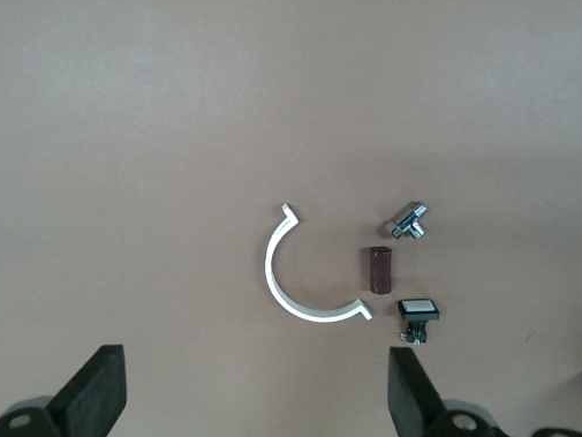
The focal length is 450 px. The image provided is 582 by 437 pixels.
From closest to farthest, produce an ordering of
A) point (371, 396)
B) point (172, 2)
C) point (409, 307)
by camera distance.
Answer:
point (172, 2) < point (409, 307) < point (371, 396)

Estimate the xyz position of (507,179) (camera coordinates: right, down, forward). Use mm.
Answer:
(297, -54, 612)

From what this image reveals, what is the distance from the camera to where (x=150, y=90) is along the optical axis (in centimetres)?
57.7

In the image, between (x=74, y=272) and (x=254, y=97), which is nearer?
(x=254, y=97)

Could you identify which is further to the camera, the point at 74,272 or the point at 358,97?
the point at 74,272

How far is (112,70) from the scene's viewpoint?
571mm

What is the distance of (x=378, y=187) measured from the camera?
612 millimetres

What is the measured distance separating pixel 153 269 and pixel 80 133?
21.1 cm

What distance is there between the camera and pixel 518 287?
64.8 cm

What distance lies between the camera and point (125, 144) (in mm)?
593

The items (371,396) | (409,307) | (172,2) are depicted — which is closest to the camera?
(172,2)

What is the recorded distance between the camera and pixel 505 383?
68.3 centimetres

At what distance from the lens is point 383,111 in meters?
0.59

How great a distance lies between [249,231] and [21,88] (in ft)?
1.17

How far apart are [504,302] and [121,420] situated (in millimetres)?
601

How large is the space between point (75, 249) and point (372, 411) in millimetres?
500

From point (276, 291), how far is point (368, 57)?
0.34 m

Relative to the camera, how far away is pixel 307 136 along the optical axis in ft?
1.95

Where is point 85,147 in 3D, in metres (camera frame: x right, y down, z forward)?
(-0.276, -0.096, 0.593)

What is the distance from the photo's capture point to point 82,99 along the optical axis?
0.58 metres

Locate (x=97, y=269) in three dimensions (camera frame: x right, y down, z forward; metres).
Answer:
(-0.276, 0.072, 0.633)

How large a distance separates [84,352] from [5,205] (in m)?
0.24

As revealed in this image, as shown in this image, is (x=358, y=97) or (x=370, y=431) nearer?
(x=358, y=97)
